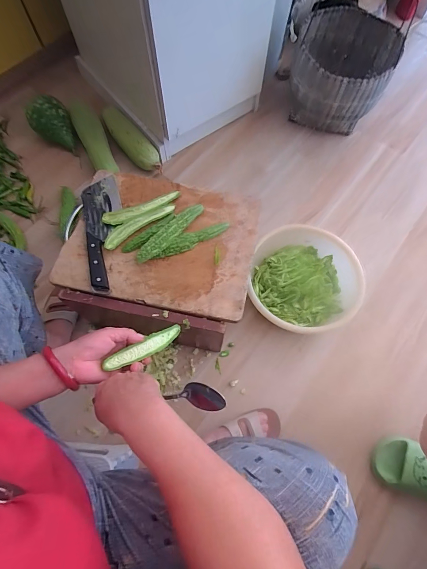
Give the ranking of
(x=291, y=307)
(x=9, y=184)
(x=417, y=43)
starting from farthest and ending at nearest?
(x=417, y=43), (x=9, y=184), (x=291, y=307)

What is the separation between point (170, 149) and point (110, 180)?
37.3 cm

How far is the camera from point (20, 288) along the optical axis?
0.515 meters

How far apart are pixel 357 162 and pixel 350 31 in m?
0.436

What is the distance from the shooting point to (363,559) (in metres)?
0.627

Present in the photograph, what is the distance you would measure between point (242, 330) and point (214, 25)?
0.834m

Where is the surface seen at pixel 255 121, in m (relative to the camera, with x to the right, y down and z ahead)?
(0.146, -0.563, 1.060)

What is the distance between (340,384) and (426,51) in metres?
1.349

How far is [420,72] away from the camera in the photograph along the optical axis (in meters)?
1.175

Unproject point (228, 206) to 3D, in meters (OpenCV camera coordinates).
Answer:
(0.033, -0.172, 0.682)

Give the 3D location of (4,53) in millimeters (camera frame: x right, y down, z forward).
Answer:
(-706, -782, 1038)

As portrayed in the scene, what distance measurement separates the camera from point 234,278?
62.0cm

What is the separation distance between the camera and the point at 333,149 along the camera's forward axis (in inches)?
40.89

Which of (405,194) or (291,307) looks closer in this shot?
(291,307)

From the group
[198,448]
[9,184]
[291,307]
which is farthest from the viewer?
[9,184]

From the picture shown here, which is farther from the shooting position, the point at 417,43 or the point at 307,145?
the point at 417,43

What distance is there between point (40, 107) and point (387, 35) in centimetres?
108.9

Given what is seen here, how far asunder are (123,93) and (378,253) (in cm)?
113.0

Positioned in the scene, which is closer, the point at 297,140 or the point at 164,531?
the point at 164,531

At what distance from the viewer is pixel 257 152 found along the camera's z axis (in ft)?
3.344

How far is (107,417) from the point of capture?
342 mm

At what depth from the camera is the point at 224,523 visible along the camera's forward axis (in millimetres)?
264

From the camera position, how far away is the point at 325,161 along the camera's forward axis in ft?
3.363
